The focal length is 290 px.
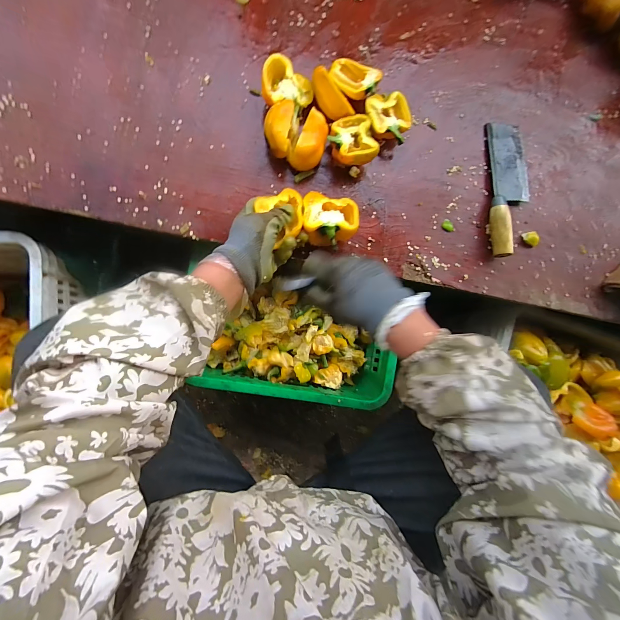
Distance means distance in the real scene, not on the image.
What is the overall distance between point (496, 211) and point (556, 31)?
0.352 metres

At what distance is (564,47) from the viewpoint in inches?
20.05

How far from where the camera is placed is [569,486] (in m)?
0.227

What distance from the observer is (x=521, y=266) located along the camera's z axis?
476 millimetres

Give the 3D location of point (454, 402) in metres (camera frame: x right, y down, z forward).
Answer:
(0.141, 0.090, 0.282)

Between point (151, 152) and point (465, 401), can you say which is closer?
point (465, 401)

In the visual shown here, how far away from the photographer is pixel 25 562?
0.479ft

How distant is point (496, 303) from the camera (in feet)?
1.898

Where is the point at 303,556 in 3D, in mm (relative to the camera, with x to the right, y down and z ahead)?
(-5, 195, 229)

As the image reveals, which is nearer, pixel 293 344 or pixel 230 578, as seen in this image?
pixel 230 578

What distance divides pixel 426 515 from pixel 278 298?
37.9 centimetres

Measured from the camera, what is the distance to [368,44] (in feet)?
1.506

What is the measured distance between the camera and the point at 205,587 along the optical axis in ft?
0.656

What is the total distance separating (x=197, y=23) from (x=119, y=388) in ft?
1.736

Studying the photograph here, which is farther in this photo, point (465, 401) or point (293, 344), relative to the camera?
point (293, 344)

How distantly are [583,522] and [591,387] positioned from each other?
0.466 meters

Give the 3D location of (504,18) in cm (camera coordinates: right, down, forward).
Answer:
(33.0, -49.5, 49.2)

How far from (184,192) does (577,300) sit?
2.123 feet

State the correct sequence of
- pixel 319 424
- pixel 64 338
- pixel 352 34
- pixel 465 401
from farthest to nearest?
pixel 319 424 > pixel 352 34 > pixel 465 401 > pixel 64 338

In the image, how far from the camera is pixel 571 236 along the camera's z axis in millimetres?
481

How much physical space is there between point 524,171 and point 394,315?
39.3 centimetres

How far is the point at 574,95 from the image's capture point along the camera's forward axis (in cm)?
50.1

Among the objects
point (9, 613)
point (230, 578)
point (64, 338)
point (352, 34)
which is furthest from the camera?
point (352, 34)
